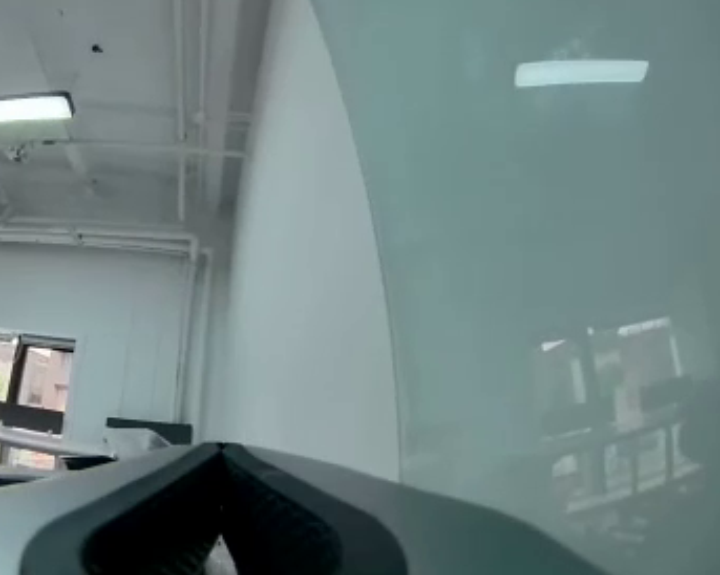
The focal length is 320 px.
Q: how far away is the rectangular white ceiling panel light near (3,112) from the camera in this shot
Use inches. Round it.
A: I'd estimate 42 inches.
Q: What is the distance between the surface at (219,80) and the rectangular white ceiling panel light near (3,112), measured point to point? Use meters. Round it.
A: It comes to 1.67 meters.
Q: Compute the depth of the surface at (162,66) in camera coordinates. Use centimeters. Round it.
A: Roughly 202 centimeters.
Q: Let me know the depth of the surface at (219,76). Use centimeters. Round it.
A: I'd say 205 centimeters.
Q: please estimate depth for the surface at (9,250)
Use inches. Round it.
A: Roughly 87 inches.
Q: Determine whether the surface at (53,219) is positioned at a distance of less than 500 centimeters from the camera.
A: yes
